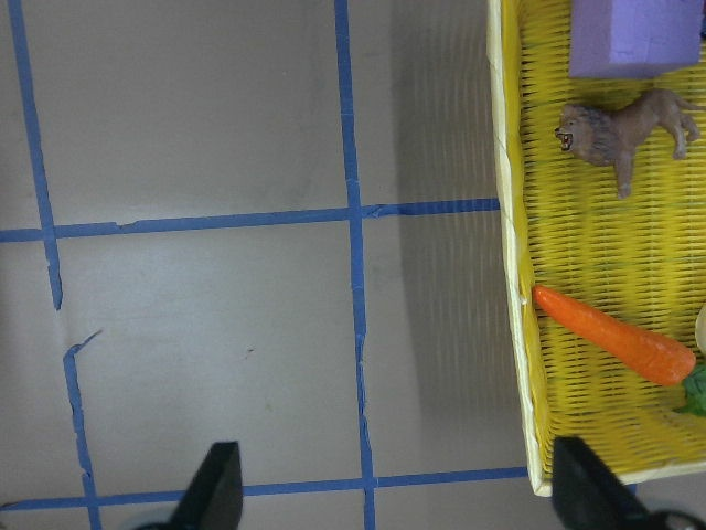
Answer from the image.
Which way is the toy lion from the fingertips, left or right, and how far (cm)?
Answer: right 16.1
the depth at the toy lion (cm)? Number only.
Answer: 36.3
